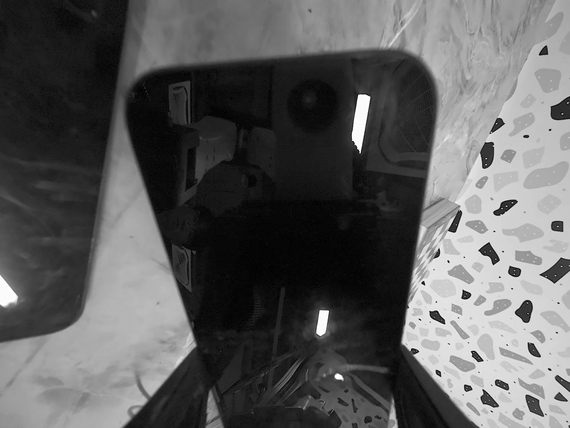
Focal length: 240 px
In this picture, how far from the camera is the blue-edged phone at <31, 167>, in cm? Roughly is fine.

roughly 9cm

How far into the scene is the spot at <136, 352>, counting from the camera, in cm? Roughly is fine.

roughly 16cm

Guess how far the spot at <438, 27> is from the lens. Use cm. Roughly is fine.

roughly 19cm

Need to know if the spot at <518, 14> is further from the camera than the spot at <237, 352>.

yes

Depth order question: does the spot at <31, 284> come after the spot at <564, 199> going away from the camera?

no

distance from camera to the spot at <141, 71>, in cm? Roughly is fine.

roughly 10cm

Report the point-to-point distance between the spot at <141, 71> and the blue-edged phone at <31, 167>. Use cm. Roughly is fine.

roughly 5cm

